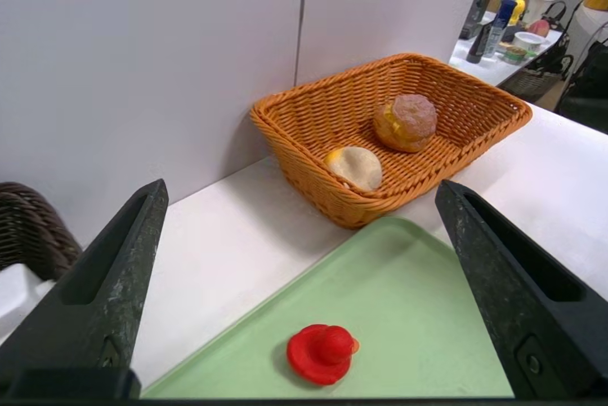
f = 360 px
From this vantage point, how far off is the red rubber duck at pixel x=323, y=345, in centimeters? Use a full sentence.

Seen from the camera, the red rubber duck at pixel x=323, y=345 lies at a depth of 27.3 centimeters.

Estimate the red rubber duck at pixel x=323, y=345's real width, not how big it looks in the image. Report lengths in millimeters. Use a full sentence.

Side to side, the width of the red rubber duck at pixel x=323, y=345 is about 50 millimeters.

